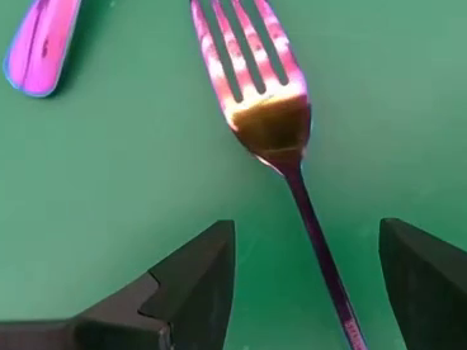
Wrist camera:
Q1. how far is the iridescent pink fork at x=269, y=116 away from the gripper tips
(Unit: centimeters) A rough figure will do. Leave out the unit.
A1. 4

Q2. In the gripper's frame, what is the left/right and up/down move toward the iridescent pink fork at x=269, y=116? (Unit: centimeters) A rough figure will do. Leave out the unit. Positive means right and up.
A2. [-1, 3]

